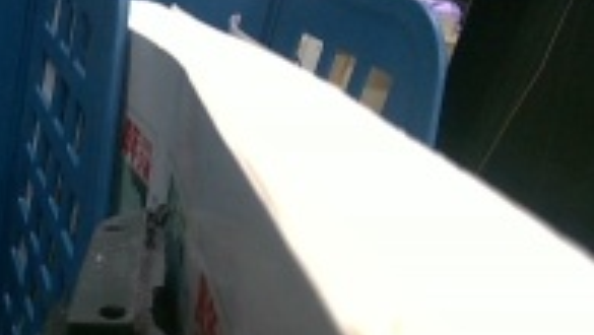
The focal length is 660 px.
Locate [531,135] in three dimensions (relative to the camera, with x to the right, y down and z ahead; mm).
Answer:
(499, -64, 1571)

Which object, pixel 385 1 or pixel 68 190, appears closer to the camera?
pixel 68 190

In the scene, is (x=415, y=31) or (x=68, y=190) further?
(x=415, y=31)

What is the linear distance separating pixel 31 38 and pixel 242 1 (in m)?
0.073

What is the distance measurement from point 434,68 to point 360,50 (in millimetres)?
31

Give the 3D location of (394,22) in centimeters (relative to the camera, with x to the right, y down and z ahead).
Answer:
(2.5, -3.8, 18.8)

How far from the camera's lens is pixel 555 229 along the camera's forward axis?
1.677m

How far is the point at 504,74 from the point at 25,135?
1454 millimetres

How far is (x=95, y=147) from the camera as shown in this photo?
129 millimetres

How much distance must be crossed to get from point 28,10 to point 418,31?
111 mm

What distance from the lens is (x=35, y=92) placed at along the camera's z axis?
0.607 ft

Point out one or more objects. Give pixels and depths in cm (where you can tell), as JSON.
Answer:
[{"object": "blue divider", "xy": [47, 92], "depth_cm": 17.4}, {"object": "thick white-edged magazine", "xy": [443, 321]}]

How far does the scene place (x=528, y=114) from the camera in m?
1.550

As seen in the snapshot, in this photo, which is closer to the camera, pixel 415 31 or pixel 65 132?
pixel 65 132

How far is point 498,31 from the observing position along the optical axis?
1.515 metres

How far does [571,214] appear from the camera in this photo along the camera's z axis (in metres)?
1.654

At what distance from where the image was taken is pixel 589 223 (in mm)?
1614

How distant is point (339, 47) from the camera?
20.6 cm
